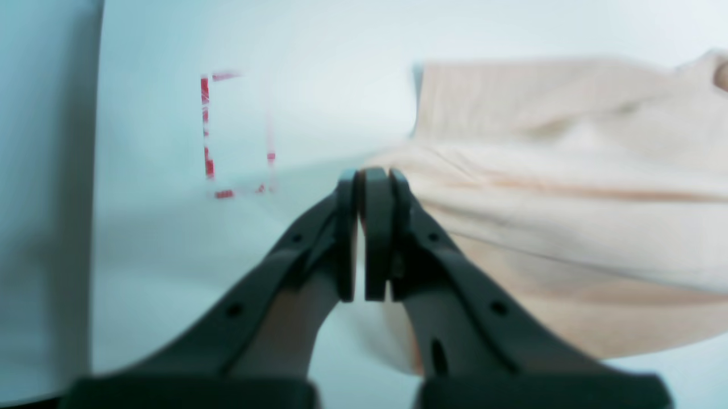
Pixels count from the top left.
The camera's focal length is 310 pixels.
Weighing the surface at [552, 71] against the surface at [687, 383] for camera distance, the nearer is the surface at [687, 383].
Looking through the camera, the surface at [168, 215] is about 38.1 cm away.
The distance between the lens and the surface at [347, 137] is 36.7 cm.
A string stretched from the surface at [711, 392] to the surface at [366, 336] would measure 31.7 cm.
